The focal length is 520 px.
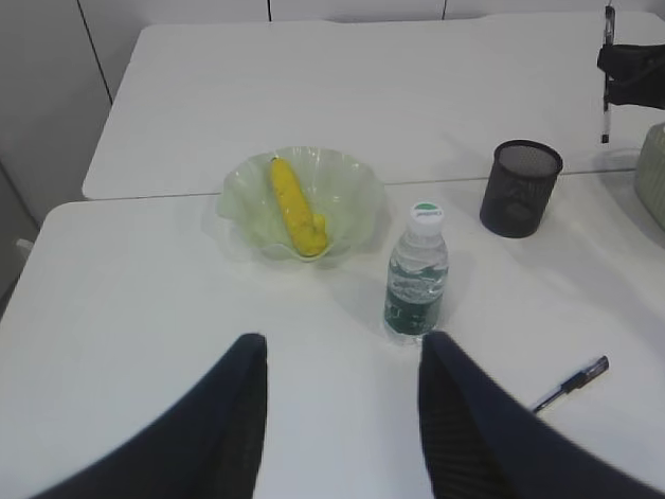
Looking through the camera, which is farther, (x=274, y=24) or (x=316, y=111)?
(x=274, y=24)

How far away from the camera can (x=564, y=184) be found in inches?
30.74

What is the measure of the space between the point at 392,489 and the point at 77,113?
1193 mm

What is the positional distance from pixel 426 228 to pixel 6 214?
53.62 inches

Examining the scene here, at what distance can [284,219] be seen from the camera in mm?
681

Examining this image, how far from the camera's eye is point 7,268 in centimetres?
144.6

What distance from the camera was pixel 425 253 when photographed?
490 mm

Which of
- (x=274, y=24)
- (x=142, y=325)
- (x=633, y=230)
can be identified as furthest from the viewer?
(x=274, y=24)

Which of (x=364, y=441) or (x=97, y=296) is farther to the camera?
(x=97, y=296)

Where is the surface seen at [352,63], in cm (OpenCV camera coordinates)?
(4.0, -37.7, 104.3)

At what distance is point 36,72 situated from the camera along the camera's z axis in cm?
120.3

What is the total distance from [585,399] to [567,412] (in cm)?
2.7

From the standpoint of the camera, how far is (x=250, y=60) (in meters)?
1.048

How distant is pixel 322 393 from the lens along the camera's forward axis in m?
0.540

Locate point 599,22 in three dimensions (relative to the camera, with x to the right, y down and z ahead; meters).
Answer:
(0.612, -0.519, 1.186)

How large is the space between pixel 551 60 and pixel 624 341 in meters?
0.683

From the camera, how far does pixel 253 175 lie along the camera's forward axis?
2.362 ft

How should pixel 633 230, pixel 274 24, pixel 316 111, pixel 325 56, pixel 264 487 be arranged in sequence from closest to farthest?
pixel 264 487
pixel 633 230
pixel 316 111
pixel 325 56
pixel 274 24

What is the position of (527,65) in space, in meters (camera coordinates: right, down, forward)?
(0.392, -0.370, 1.042)

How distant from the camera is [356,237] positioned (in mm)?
667

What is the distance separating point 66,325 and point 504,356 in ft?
1.604

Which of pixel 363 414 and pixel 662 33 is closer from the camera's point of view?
pixel 363 414

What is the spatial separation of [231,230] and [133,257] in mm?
127
